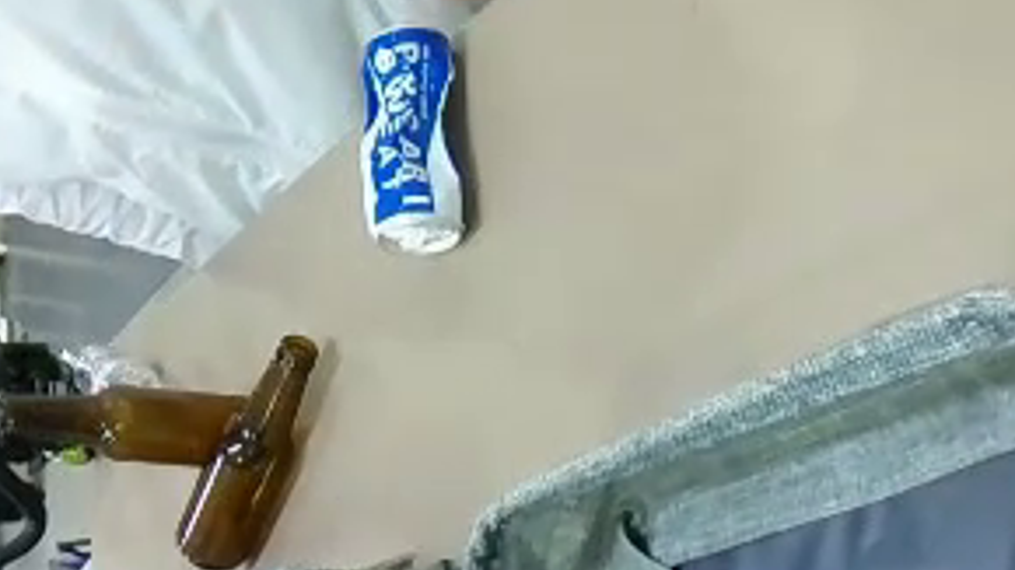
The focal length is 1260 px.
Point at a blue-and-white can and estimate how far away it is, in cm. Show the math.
Position in the image: (414, 201)
Edges: (363, 144), (447, 139)
Span in pixels = sqrt((447 - 363)^2 + (144 - 139)^2) = 84 px
True span: about 4.9 cm
Depth = focal length * true span / span in pixels = 1260 * 4.9 / 84 = 73.5 cm
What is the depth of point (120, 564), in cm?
110.5
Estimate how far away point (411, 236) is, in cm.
68.6
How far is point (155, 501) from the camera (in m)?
1.045
